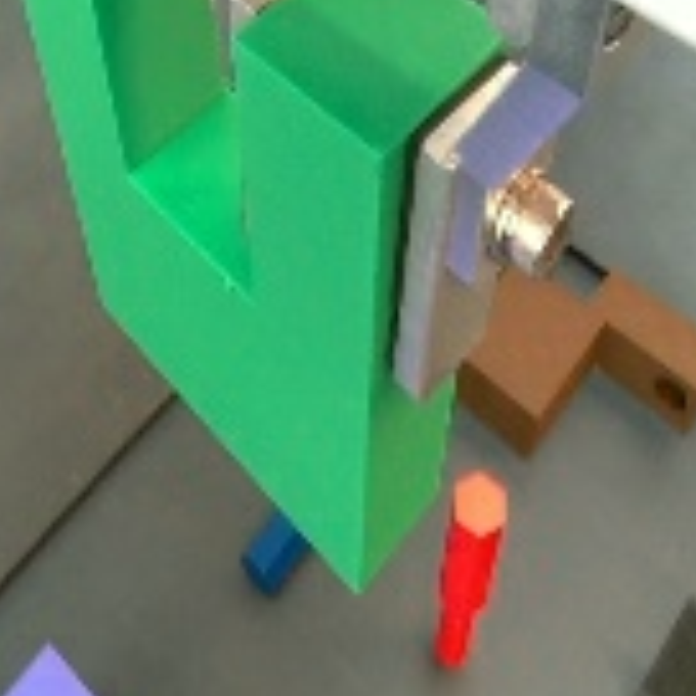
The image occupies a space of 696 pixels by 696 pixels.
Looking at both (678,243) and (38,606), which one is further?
(678,243)

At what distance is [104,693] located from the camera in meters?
0.379

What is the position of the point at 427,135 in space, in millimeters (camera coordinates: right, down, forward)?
(12, -24, 126)

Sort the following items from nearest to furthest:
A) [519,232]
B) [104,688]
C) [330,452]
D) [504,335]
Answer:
[519,232], [330,452], [104,688], [504,335]

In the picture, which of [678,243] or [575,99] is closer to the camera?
[575,99]

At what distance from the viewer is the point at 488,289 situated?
0.479ft

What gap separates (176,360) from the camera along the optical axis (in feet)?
0.699

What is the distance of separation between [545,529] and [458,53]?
329 mm

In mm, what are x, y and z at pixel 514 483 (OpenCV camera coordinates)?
(91, 56, 443)

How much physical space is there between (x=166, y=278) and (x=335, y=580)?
242mm

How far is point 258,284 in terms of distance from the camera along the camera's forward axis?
6.40 inches

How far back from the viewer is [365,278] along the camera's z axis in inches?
5.31

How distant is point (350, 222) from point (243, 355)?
0.195 feet

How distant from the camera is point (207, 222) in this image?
7.11 inches

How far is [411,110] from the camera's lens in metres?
0.124

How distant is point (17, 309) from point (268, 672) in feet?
0.627

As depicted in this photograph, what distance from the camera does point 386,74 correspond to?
12.8cm

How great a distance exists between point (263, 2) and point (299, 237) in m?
0.030

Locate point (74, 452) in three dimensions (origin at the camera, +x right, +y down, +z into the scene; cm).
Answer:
(-14.9, 4.3, 42.6)

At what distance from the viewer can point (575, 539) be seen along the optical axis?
426mm

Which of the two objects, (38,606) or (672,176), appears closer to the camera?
(38,606)

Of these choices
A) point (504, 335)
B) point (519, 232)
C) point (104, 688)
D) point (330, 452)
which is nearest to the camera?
point (519, 232)

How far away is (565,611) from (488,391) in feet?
0.320
